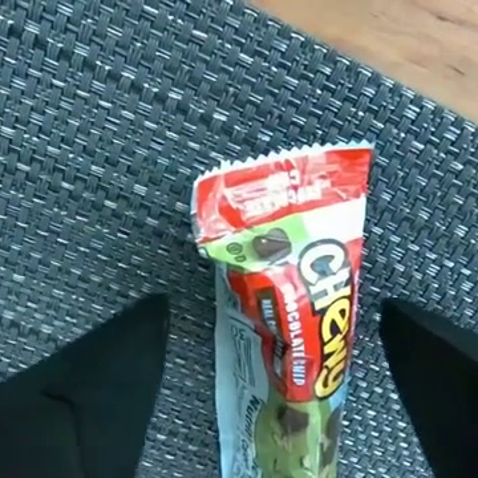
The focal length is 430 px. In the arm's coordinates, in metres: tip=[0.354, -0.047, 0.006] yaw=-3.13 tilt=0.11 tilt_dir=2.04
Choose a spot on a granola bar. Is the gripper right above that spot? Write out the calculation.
Granola bar: pixel (288, 319)
Going straight down, the gripper lands at: (283, 317)
Error right in the picture ≈ -0.003 m
Error up in the picture ≈ 0.018 m
Picture right, in the arm's axes = (cos(yaw), sin(yaw)) = (cos(-3.13), sin(-3.13)) = (-1.000, -0.012)
Picture up, in the arm's axes = (-sin(yaw), cos(yaw)) = (0.012, -1.000)
Move = error right * picture right + error up * picture up = -0.003 * (-1.000, -0.012) + 0.018 * (0.012, -1.000) = (0.003, -0.018) m
Goal = tip + move = (0.354, -0.047) + (0.003, -0.018) = (0.357, -0.065) m
Distance to move = sqrt(0.003^2 + (-0.018)^2) = 0.018 m
Lined up (within 0.02 m)? 0.018 < 0.02, so yes
